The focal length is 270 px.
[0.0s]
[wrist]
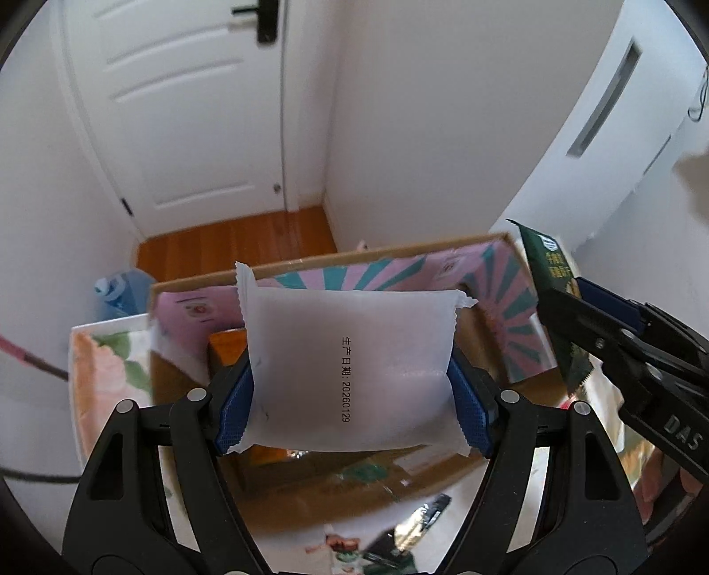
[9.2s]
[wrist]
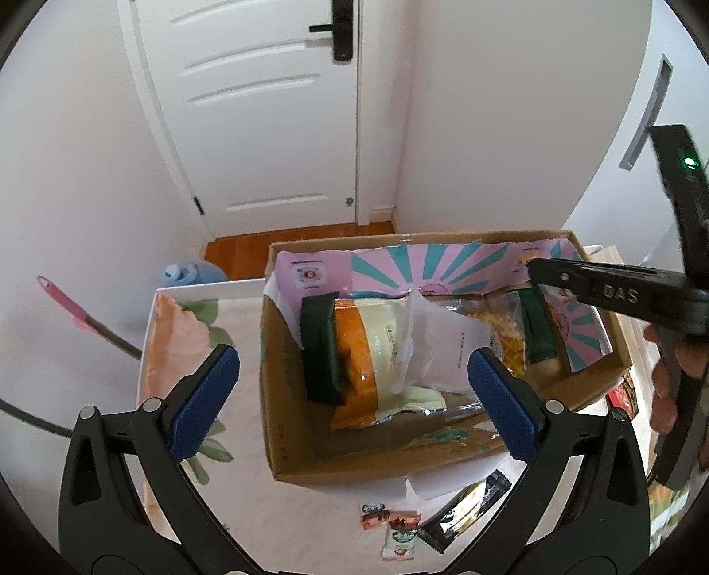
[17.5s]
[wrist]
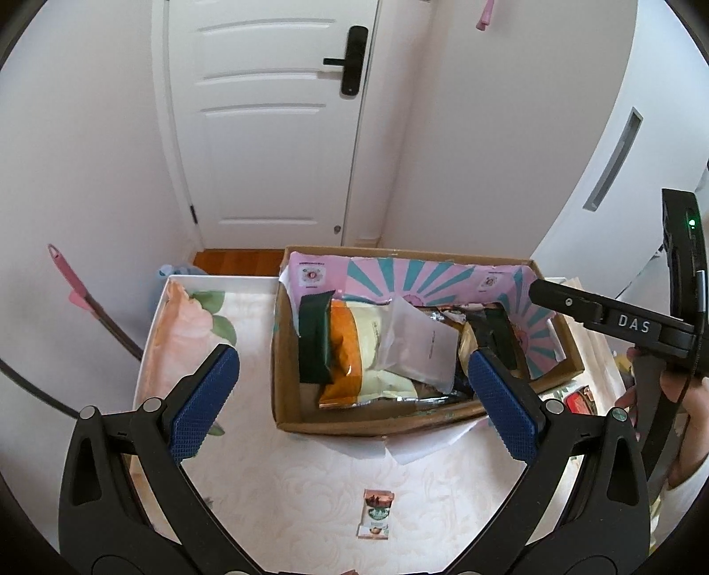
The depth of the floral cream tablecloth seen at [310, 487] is twenty centimetres.
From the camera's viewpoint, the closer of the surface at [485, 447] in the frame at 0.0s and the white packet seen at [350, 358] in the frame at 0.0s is the surface at [485, 447] in the frame at 0.0s.
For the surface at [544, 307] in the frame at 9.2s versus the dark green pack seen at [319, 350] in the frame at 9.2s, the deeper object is the surface at [544, 307] in the frame at 9.2s.
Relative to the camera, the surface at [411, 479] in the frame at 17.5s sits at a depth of twenty-two centimetres.
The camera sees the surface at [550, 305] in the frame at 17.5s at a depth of sixteen centimetres.
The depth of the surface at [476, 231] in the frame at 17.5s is fifty-seven centimetres.
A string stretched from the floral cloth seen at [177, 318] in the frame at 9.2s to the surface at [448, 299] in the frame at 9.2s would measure thirty-two centimetres.
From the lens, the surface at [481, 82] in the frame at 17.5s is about forty-six centimetres away.
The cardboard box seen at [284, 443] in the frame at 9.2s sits fourteen centimetres from the camera.
